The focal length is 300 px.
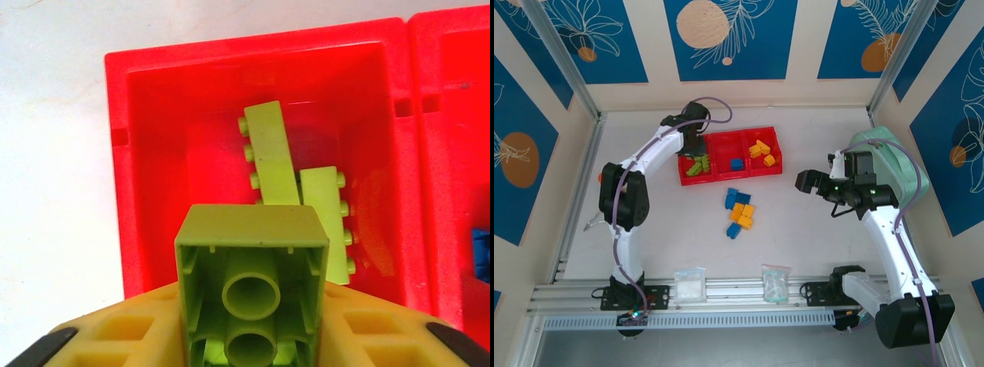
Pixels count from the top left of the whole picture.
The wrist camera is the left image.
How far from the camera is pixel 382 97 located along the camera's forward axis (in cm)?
11.7

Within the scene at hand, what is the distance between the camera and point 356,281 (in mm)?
167

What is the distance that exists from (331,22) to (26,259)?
0.26m

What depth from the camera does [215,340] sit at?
75 mm

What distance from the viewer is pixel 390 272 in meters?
0.12

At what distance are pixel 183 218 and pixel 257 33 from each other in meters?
0.12

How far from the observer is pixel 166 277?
0.14m

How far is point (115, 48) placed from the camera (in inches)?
7.85

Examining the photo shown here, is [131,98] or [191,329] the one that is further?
[131,98]

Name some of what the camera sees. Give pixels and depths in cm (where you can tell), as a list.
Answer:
- blue brick (481, 256)
- lime-green square studded plastic brick (253, 252): 7.2 cm

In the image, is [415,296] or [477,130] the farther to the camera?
[477,130]

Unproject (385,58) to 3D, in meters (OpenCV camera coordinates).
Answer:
(0.052, -0.047, 0.112)

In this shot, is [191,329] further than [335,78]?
No

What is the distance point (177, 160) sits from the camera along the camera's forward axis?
17.2 centimetres

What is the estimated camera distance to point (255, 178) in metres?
0.16

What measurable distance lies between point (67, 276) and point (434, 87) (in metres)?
0.24

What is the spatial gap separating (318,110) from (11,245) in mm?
227

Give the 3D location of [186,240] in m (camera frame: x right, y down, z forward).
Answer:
(-0.013, 0.013, 0.065)
